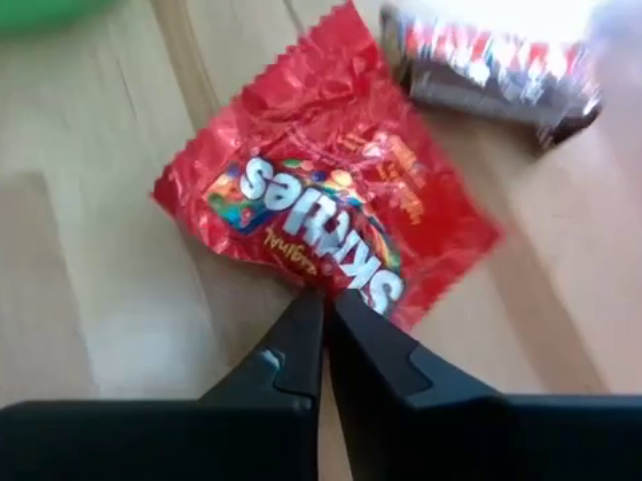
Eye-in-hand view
How far does the camera sit from pixel 467,47? Answer in a sentence.
Answer:
Pixel 467,47 appears at a camera distance of 0.133 m.
I want to know how far the red candy packet located at 328,219 is from the camera. Answer in a sentence.
Answer:
The red candy packet located at 328,219 is at a depth of 0.108 m.
depth from camera for pixel 388,218
Answer in a sentence.
Answer:
In camera coordinates, pixel 388,218 has a depth of 0.116 m.
Please tell me the depth of pixel 14,294 as seen from the camera. Answer in a sentence.
Answer:
From the viewpoint of this photo, pixel 14,294 is 0.107 m away.
What's the camera's distance to pixel 30,207? Answer in a sentence.
Answer:
Seen from the camera, pixel 30,207 lies at a depth of 0.114 m.
In this photo, does pixel 90,182 lie less than 0.08 m from the point the shot was taken from?
Answer:
nope
the depth at pixel 463,50? Answer in a sentence.
Answer:
Measured from the camera, pixel 463,50 is 0.132 m away.
